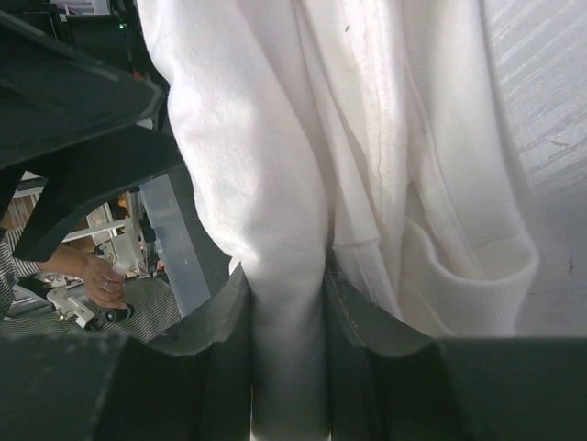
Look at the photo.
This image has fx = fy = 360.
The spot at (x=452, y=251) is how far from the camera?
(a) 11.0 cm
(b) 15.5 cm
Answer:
a
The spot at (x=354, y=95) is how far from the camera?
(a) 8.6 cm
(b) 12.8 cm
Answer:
b
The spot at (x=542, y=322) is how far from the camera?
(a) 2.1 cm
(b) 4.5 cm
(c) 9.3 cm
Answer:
c
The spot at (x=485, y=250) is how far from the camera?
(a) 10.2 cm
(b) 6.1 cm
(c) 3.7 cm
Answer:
a
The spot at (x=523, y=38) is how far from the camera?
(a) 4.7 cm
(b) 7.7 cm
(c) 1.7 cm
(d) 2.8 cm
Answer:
b
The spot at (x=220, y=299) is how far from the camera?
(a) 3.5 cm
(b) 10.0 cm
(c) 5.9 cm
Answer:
b
